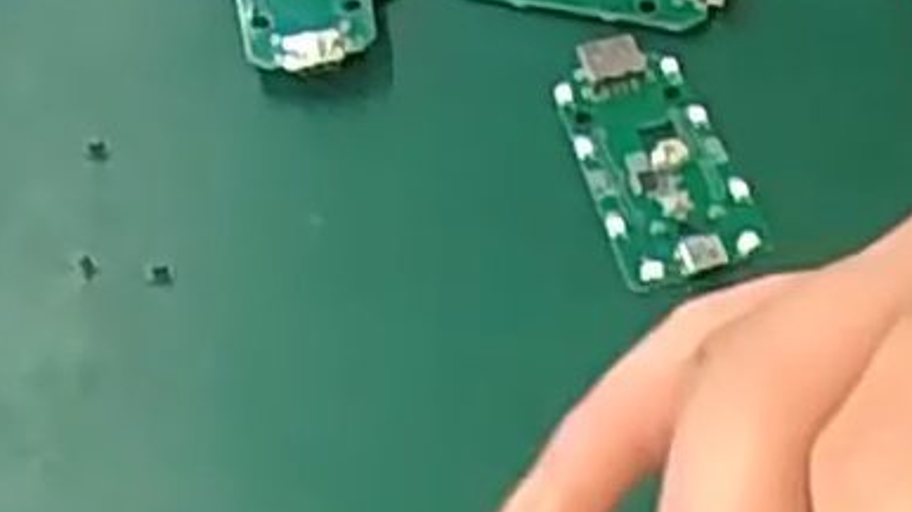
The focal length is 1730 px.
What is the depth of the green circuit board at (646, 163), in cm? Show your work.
Endpoints: (607, 36), (705, 280)
Real span ≈ 5.7 cm
Span in pixels = sqrt((705 - 607)^2 + (280 - 36)^2) = 263 px
Distance from the camera = focal length * real span / span in pixels = 1730 * 5.7 / 263 = 37.5 cm
